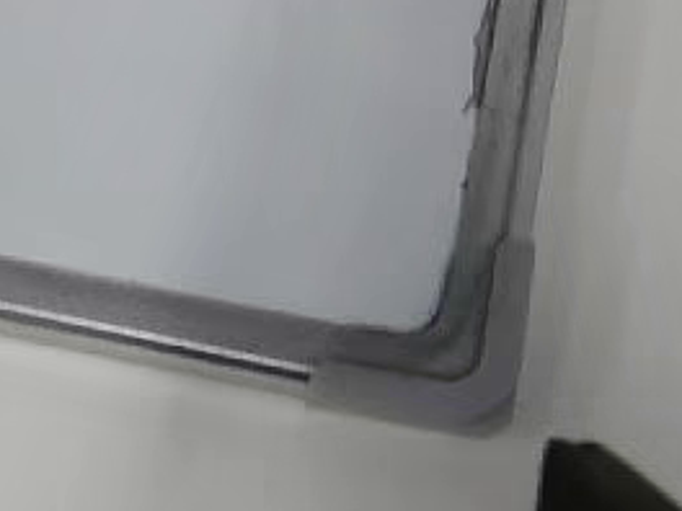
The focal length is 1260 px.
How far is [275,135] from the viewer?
31.1cm

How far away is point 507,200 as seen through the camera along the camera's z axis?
0.307m

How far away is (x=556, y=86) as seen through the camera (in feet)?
1.078

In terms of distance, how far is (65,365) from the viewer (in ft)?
0.966

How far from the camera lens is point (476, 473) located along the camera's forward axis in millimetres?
296

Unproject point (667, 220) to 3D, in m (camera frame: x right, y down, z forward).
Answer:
(0.079, -0.008, 0.320)

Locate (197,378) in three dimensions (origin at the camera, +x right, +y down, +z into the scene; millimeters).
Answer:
(-34, 29, 296)

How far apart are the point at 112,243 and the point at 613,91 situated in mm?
132

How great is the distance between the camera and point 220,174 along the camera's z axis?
1.005ft

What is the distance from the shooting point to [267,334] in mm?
291

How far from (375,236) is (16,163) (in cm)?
8.9

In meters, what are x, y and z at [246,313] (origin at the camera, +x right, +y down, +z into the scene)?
(-0.022, 0.014, 0.293)

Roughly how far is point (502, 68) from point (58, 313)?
0.409 ft

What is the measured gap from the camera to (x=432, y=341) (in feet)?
0.959

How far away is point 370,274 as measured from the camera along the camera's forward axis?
30.1cm

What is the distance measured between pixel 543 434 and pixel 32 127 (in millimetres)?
143

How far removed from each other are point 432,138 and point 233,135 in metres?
0.049

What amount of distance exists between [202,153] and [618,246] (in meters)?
0.104
